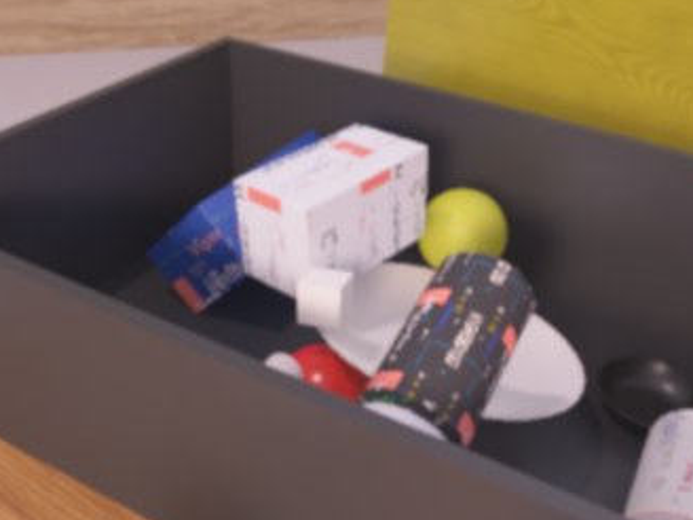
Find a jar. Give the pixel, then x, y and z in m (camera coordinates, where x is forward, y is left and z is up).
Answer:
[453, 347], at (0.395, -0.057, -0.047)

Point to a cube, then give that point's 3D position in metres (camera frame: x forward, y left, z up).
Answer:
[324,296], at (0.476, 0.014, -0.024)

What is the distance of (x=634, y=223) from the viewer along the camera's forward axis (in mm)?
635

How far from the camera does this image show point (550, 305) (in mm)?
701

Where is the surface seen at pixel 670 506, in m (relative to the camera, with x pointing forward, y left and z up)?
(0.428, -0.191, -0.145)

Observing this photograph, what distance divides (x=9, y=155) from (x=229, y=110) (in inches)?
10.80

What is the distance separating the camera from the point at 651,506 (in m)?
0.435

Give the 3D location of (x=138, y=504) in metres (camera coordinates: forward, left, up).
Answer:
(0.474, 0.135, -0.158)

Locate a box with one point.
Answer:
(332, 206)

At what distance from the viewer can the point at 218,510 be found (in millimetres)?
428

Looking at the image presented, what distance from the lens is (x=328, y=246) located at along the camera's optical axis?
50.8cm

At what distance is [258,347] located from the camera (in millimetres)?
626

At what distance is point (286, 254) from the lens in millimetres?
512

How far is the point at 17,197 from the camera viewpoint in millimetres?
574

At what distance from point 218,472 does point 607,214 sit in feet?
1.338
